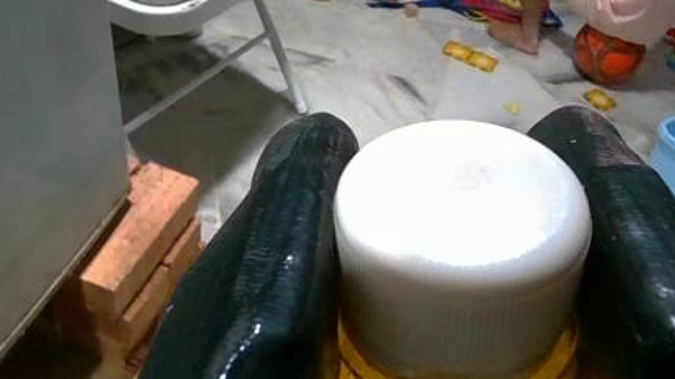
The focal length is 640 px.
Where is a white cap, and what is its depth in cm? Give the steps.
Pixel: (462, 220)
Endpoints: (340, 257), (584, 257)
Span in pixels = 584 - 340 = 244 px
True span: about 2.5 cm
Distance from the camera = focal length * true span / span in pixels = 640 * 2.5 / 244 = 6.6 cm
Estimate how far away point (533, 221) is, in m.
0.064
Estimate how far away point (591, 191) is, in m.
0.074
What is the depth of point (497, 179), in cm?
6.9
